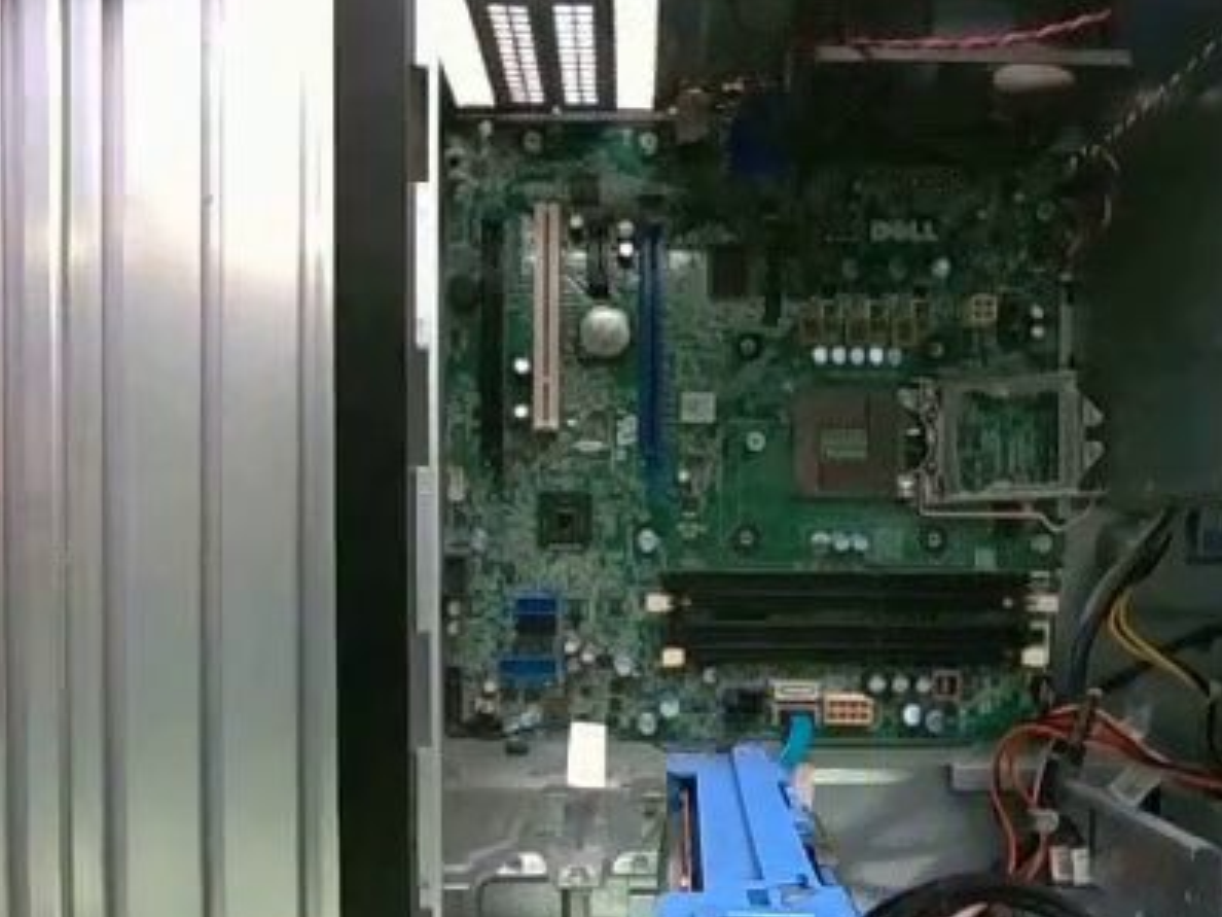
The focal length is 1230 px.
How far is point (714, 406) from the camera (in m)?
0.479
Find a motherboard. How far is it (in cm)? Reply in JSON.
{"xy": [773, 449], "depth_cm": 48.1}
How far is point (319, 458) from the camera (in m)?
0.493
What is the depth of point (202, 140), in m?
0.487
